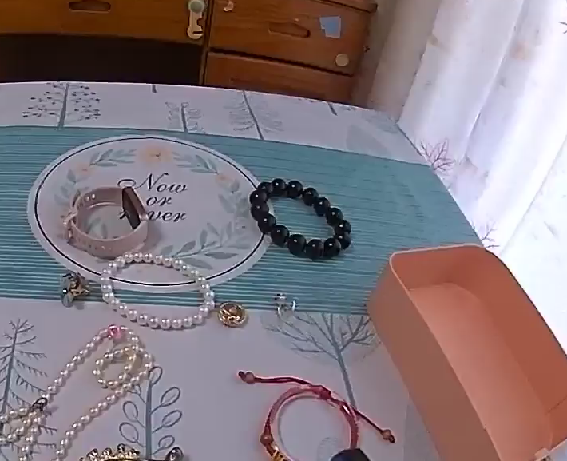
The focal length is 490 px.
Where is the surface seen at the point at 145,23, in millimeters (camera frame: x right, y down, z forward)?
(-261, -446, 950)

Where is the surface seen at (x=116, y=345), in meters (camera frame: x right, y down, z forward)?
(-0.102, 0.071, 0.285)

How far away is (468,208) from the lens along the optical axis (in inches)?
27.73

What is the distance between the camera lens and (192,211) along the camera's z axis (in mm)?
402

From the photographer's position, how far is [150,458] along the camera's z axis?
23.6cm

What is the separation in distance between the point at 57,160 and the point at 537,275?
1.728ft

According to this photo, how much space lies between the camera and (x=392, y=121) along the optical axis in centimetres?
66.2

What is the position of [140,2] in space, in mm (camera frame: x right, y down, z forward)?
(-262, -484, 919)

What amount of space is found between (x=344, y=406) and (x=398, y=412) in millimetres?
41

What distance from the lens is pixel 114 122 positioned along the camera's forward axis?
48.2 centimetres

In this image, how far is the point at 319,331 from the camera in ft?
1.12

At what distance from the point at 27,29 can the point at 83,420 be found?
3.162 ft

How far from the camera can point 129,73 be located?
1.02 m

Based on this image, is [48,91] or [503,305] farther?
[48,91]

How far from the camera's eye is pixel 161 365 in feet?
0.93

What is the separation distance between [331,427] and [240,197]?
219mm

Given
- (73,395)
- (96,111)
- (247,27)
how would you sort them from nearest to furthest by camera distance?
(73,395), (96,111), (247,27)

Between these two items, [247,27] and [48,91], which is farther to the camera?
[247,27]

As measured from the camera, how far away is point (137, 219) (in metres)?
0.35

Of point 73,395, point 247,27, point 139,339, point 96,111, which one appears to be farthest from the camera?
point 247,27

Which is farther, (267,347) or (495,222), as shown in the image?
(495,222)

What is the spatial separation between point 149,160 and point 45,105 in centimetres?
15.4
